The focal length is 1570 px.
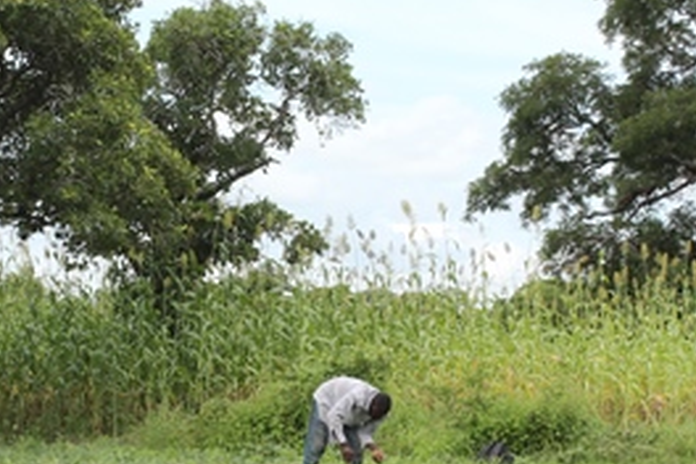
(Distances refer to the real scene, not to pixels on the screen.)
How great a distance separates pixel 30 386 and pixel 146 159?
2.95 m

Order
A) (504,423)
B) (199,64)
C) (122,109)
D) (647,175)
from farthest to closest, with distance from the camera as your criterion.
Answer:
(647,175) > (199,64) > (122,109) > (504,423)

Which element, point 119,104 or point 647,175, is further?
point 647,175

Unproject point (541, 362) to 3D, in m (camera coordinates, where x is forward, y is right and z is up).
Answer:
(16.70, 2.00, -1.36)

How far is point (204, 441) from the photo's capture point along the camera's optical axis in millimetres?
15796

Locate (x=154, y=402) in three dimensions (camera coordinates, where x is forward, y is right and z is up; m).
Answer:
(18.00, -2.23, -1.96)

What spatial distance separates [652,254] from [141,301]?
43.6 feet

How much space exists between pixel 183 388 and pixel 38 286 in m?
2.44

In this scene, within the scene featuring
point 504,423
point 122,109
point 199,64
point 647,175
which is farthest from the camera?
point 647,175

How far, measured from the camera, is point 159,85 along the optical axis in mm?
20889

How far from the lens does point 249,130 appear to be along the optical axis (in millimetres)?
21028

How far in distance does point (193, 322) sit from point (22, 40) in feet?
12.6

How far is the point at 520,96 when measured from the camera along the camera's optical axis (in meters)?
31.0

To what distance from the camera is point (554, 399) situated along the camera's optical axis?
573 inches

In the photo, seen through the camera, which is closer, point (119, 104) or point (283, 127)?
point (119, 104)

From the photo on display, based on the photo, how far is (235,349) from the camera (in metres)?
18.1

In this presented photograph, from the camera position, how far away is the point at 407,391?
15.7 metres

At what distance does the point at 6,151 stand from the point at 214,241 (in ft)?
15.2

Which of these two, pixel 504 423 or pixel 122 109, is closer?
pixel 504 423

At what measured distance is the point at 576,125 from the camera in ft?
102

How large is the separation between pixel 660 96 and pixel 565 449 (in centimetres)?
1681

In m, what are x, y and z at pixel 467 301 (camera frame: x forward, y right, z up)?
(18.48, 1.37, -0.81)

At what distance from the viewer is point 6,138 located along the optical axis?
16.7m
